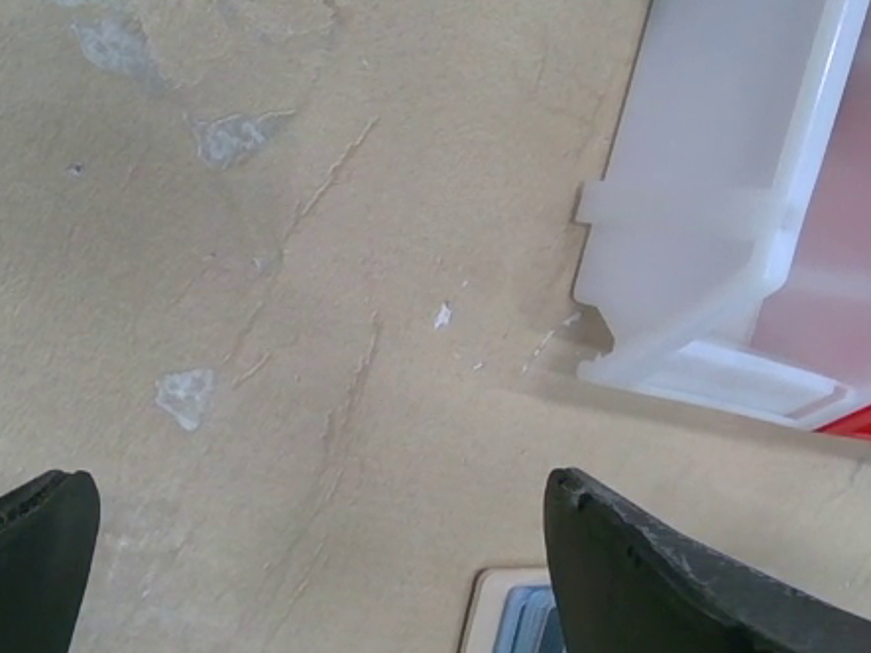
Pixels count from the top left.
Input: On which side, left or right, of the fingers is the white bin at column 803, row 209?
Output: right
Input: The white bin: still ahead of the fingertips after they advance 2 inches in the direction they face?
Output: yes
